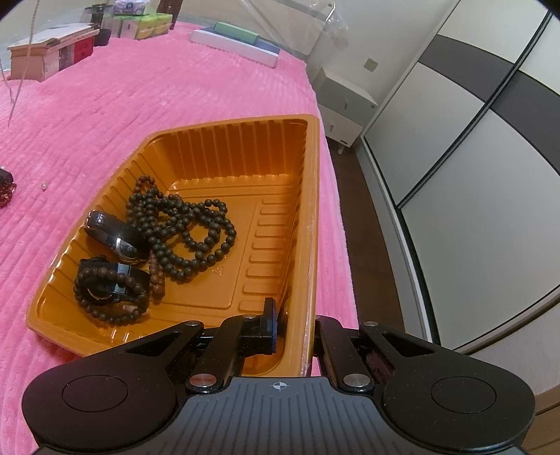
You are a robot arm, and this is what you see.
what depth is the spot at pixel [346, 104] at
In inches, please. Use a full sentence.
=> The spot at pixel [346, 104] has a depth from the camera of 57.8in.
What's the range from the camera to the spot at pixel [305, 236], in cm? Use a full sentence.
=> The depth of the spot at pixel [305, 236] is 13.0cm.
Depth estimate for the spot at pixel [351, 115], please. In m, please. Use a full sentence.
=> Measured from the camera, the spot at pixel [351, 115] is 1.526m away.
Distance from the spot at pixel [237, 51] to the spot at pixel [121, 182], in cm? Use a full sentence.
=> The distance from the spot at pixel [121, 182] to the spot at pixel [237, 51] is 84.3cm.
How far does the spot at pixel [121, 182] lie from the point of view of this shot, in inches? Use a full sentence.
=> Looking through the camera, the spot at pixel [121, 182] is about 8.6in away.
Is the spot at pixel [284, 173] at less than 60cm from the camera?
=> yes
